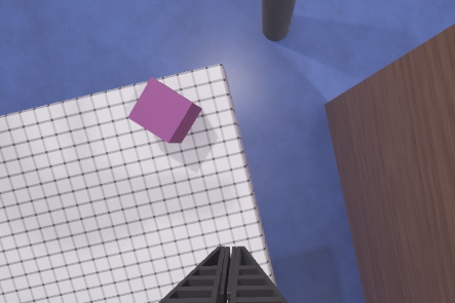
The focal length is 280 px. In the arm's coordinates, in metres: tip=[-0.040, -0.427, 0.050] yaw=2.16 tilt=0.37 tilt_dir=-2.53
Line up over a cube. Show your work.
Cube: pixel (164, 112)
Going straight down, the gripper lands at: (244, 209)
Error right in the picture ≈ -0.050 m
Error up in the picture ≈ 0.074 m
Picture right, in the arm's axes = (cos(yaw), sin(yaw)) = (cos(2.16), sin(2.16)) = (-0.556, 0.831)
Picture up, in the arm's axes = (-sin(yaw), cos(yaw)) = (-0.831, -0.556)
Move = error right * picture right + error up * picture up = -0.050 * (-0.556, 0.831) + 0.074 * (-0.831, -0.556) = (-0.034, -0.083) m
Target = tip + move = (-0.040, -0.427) + (-0.034, -0.083) = (-0.074, -0.510) m
Length of the move = sqrt((-0.034)^2 + (-0.083)^2) = 0.090 m
Already lined up (within 0.02 m)? 0.090 >= 0.02, so no
